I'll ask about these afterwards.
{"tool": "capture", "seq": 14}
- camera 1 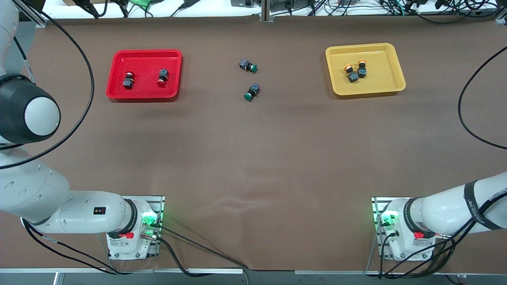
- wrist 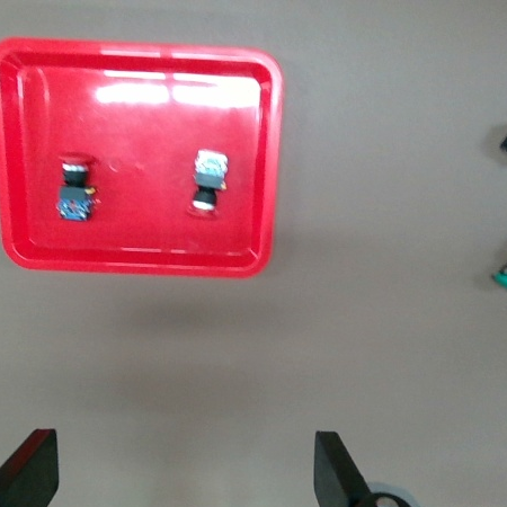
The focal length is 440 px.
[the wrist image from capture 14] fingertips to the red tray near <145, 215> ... 42 cm
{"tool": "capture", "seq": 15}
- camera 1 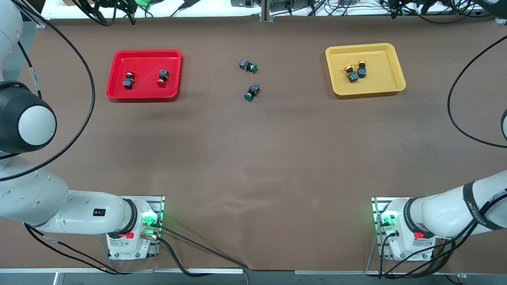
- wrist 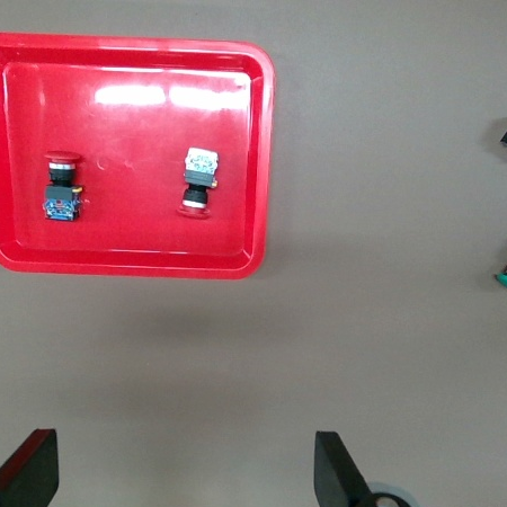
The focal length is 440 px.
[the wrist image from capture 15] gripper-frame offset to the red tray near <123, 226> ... left by 10 cm, then up by 9 cm, then forward by 39 cm
